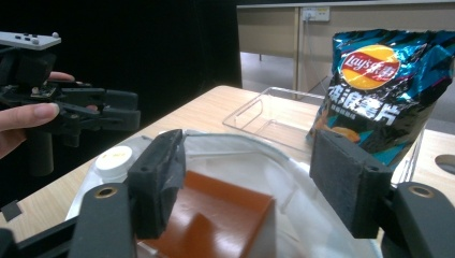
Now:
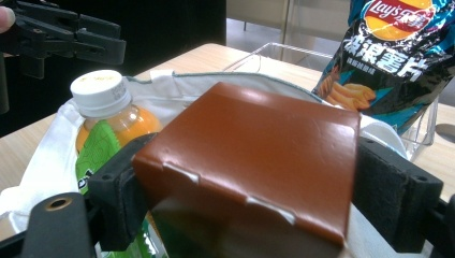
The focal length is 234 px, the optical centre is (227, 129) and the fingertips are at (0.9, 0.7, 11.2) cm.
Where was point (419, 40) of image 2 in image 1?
[389, 88]
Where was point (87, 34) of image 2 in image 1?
[110, 111]
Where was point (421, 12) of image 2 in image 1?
[388, 64]
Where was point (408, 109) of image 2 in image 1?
[391, 148]
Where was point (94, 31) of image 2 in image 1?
[116, 106]
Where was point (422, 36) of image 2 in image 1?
[391, 85]
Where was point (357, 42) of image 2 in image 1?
[338, 91]
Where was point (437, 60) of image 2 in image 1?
[406, 106]
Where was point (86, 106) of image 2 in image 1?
[106, 177]
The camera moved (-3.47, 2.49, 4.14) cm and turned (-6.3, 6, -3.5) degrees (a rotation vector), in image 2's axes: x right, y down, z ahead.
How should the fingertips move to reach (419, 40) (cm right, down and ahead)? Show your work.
In image 1: (389, 88)
Lens distortion: small
Without the rotation = (389, 88) rotated by (6.3, -6, 3.5) degrees = (361, 73)
Shift in x = 361 - 419 = -58 px
Pixels from centre = 361 - 227 = 134 px
Depth = (focal length · move right - pixels from centre · move ahead) / shift = (234 · (-3.47) - 134 · 4.14) / (-58) = (-811.98 - 554.76) / (-58) = -1366.74 / (-58) = 23.6 cm
Right of the camera ≈ 19.5 cm
Down from the camera ≈ -9.1 cm
Offset = (right, down, depth) - fingertips = (19.5, -9.1, 23.6) - (0.9, 0.7, 11.2) = (18.6, -9.8, 12.4) cm
If I closed now, would that point be between the fingertips? no
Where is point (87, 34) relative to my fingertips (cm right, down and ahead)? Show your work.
In image 1: (110, 111)
Lens distortion: small
Without the rotation = (110, 111) rotated by (6.3, -6, 3.5) degrees = (77, 74)
Shift in y = 74 - 34 = 40 px
Pixels from centre = 74 - 129 = -55 px
Depth = (focal length · move down - pixels from centre · move ahead) / shift = (234 · 2.49 - (-55) · 4.14) / 40 = (582.66 - (-227.7)) / 40 = 810.36 / 40 = 20.3 cm
Right of the camera = (x - centre x) · depth / focal length = (87 - 227) · 20.3 / 234 = -12.1 cm
Down from the camera = (y - centre y) · depth / focal length = (34 - 129) · 20.3 / 234 = -8.2 cm
Offset = (right, down, depth) - fingertips = (-12.1, -8.2, 20.3) - (0.9, 0.7, 11.2) = (-13.0, -8.9, 9.1) cm
If I closed now, would that point be between the fingertips? no
